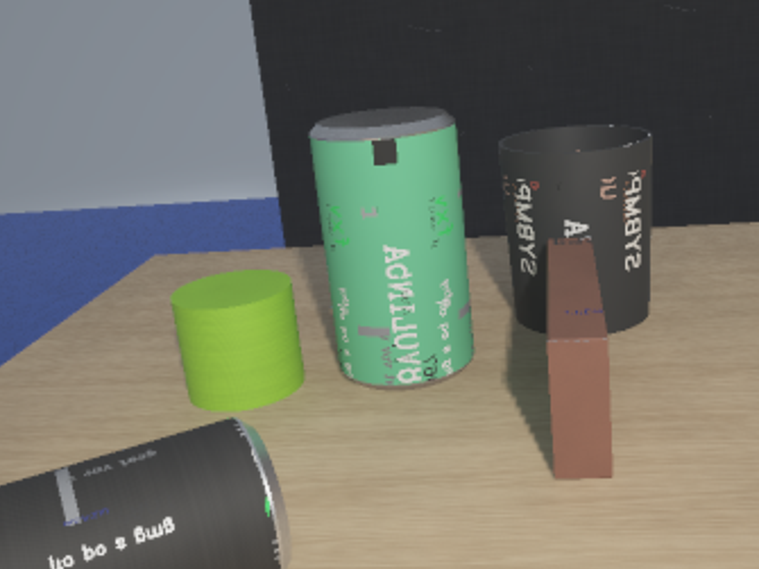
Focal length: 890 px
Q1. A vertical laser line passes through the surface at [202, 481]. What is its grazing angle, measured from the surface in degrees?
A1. 51

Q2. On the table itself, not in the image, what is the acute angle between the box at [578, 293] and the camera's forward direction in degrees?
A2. 12

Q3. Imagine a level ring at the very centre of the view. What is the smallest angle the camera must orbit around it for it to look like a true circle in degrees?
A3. 72

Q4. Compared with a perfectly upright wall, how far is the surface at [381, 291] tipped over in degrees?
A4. 0

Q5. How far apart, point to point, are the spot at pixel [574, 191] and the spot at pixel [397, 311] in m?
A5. 0.11

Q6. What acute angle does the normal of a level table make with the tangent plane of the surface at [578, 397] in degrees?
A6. 0

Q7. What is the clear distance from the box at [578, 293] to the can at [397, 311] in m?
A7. 0.04

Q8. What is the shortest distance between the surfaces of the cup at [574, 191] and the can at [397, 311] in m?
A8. 0.03

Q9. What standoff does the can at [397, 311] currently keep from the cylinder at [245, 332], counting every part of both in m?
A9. 0.02

